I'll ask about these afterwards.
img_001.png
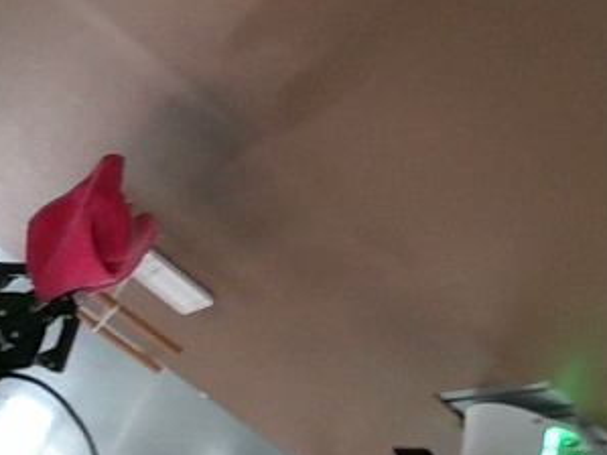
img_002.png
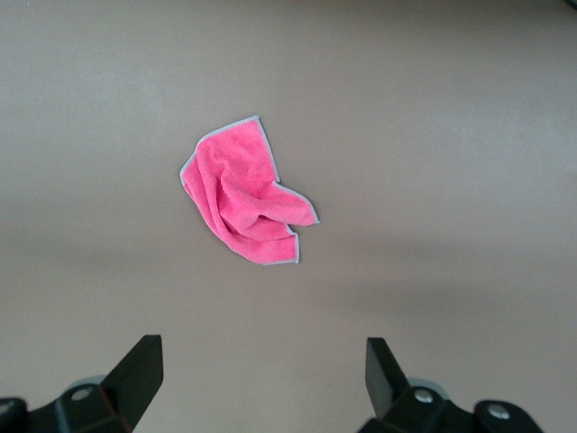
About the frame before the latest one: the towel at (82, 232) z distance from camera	70.8 centimetres.
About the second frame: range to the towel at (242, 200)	52.3 centimetres.
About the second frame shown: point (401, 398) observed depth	10.7 centimetres.
